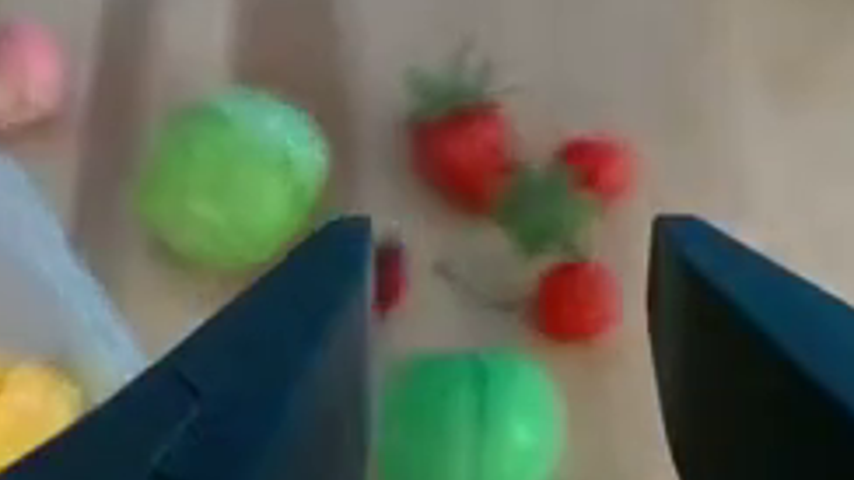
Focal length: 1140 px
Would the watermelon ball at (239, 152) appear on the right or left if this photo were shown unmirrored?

left

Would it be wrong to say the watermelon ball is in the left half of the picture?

no

